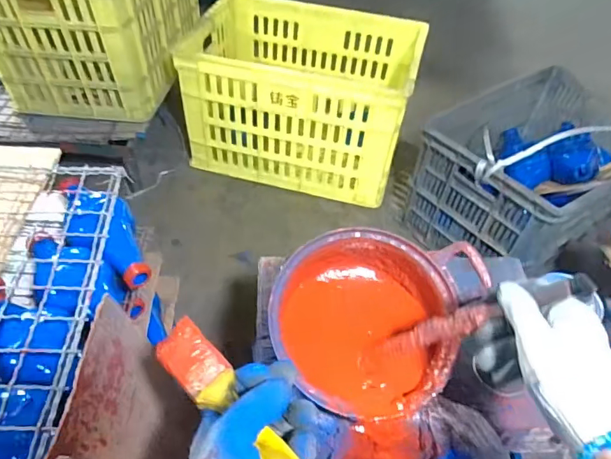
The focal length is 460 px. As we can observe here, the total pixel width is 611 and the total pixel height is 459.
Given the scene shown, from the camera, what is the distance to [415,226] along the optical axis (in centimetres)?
107.5

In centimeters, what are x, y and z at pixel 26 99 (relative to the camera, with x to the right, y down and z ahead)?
(-65.1, -30.1, 107.6)

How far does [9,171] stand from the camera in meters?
0.58

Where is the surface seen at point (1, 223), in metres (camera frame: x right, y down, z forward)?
(-0.347, -0.007, 0.515)

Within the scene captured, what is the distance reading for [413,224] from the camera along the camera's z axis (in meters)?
1.08

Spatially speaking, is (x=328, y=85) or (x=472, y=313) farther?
(x=328, y=85)

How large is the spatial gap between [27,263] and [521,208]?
771 mm

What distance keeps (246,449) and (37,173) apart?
48.0cm

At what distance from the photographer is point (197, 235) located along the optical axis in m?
1.03

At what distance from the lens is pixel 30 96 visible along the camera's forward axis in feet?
3.50

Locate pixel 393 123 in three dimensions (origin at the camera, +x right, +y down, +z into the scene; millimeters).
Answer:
(182, -217, 992)

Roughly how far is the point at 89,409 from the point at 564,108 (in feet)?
4.02

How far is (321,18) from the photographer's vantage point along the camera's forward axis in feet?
4.05

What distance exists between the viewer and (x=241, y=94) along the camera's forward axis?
103.7cm

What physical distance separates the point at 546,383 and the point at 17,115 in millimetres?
1235

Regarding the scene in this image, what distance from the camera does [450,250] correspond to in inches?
20.70

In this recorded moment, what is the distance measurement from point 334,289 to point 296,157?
23.78 inches

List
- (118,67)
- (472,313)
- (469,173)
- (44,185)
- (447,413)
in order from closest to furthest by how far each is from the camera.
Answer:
1. (472,313)
2. (447,413)
3. (44,185)
4. (469,173)
5. (118,67)

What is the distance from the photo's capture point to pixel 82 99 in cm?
106.8

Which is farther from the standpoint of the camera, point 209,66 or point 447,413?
point 209,66

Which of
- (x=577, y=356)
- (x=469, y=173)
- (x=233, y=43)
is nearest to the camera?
(x=577, y=356)

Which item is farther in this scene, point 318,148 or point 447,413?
point 318,148

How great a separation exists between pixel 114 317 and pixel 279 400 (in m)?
0.19
